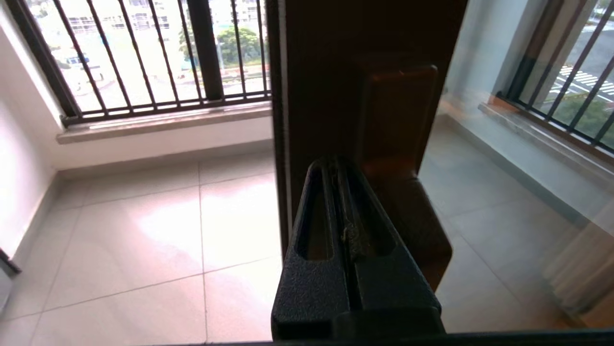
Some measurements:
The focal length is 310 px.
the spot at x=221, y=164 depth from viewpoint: 1.8 m
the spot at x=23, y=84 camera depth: 1.4 m
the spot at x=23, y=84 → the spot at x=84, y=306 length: 1.1 m
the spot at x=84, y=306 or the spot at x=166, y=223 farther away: the spot at x=166, y=223
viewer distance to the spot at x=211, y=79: 1.8 m
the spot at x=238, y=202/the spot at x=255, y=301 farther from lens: the spot at x=238, y=202
